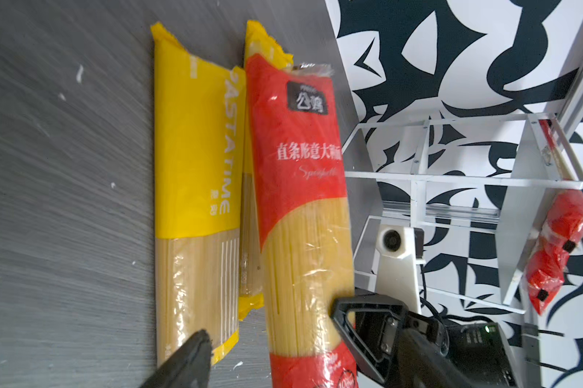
[request] From the camera's view, which side of the gripper is the barcoded yellow-ended spaghetti packet at column 200, row 91 on, right or left?
[1] left
[2] right
[reply] [1]
[request] If the aim is to nudge the red-ended spaghetti packet at column 297, row 157 so it ends up nearer the barcoded yellow-ended spaghetti packet at column 200, row 91, should the gripper contact the red-ended spaghetti packet at column 297, row 157 on its right or left side from the camera's perspective?
[1] right
[2] left
[reply] [1]
[request] If you convert top-origin pixel y to y-up coordinates using y' = height - y, which has the smaller y', the barcoded yellow-ended spaghetti packet at column 200, row 91 or the red-ended spaghetti packet at column 297, row 157?
[1] the red-ended spaghetti packet
[2] the barcoded yellow-ended spaghetti packet
[reply] [1]
